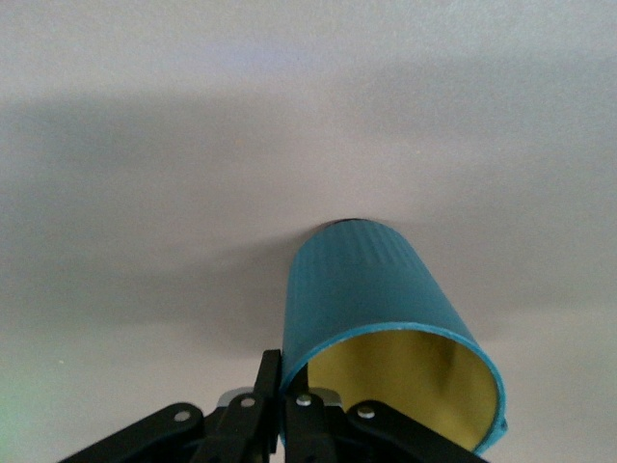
1. Let me know the depth of the spot at pixel column 163, row 195. Measure in centimeters. Tell me briefly.
It's about 18.9 centimetres away.
2. What depth would a depth sensor at the camera report for the cup at pixel column 381, row 318? Measure in centimeters. Tell me briefly.
The depth is 11.9 centimetres.
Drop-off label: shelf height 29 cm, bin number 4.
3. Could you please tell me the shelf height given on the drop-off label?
29 cm
4. Compute the depth of the spot at pixel column 351, row 302 in camera coordinates. Measure in centimeters. Tell me briefly.
About 13.0 centimetres from the camera.
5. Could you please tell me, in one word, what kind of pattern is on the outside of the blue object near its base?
Ridges
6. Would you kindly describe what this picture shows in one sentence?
A blue cup with a yellow inside lies on its side on a plain pale grey surface, with a black gripper at its rim.
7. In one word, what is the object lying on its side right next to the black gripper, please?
Cup
